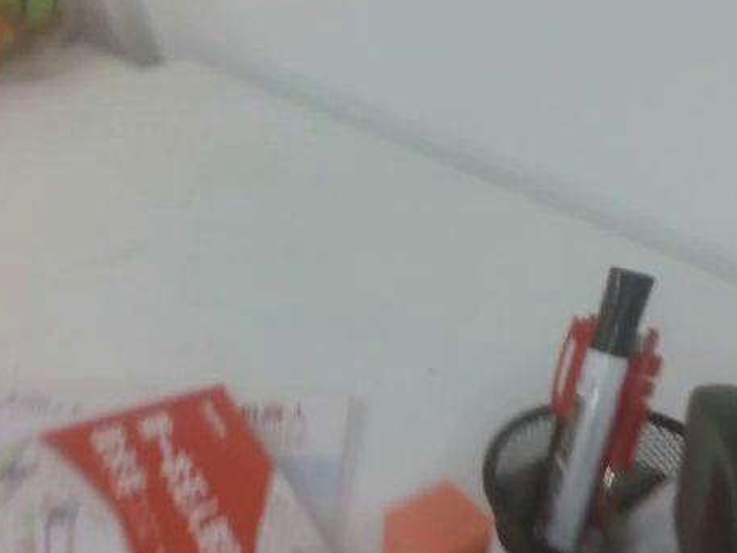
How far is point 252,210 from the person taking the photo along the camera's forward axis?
751 mm

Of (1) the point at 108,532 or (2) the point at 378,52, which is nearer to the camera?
(1) the point at 108,532

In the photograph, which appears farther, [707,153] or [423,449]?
[707,153]

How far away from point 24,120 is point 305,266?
388mm

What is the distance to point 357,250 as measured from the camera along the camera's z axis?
0.699 m

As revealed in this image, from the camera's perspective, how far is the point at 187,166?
2.701 ft

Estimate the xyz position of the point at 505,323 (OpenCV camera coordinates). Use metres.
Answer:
(0.088, 0.030, 0.623)

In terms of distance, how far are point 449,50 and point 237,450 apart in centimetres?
37.9

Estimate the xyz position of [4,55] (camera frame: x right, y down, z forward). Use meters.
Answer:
(-0.390, -0.237, 1.050)

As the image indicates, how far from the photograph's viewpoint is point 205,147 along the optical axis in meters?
0.857

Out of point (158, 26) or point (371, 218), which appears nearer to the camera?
point (371, 218)

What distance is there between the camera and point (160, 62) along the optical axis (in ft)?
3.409

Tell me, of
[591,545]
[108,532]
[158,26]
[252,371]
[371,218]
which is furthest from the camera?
[158,26]

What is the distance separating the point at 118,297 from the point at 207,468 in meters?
0.188

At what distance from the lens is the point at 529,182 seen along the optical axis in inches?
29.55

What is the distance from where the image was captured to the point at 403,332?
611 millimetres

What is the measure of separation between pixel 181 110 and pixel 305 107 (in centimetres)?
11.9

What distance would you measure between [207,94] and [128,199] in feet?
0.792

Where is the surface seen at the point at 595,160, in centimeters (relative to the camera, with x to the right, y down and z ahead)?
(16.3, -8.3, 70.0)

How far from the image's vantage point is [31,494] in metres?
0.480

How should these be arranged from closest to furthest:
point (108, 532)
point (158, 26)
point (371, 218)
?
point (108, 532)
point (371, 218)
point (158, 26)

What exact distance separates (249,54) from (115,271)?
331 millimetres

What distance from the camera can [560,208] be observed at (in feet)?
2.416
